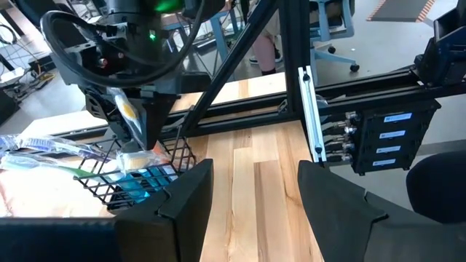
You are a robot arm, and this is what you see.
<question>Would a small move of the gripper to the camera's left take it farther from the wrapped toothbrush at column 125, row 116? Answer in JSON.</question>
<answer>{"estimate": "no"}</answer>
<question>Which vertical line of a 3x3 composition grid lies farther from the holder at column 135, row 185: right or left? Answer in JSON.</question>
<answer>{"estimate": "right"}</answer>
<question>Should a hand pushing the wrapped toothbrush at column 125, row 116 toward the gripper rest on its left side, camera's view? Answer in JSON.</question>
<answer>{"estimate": "yes"}</answer>
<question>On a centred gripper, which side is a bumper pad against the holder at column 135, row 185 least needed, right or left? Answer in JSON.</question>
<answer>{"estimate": "right"}</answer>
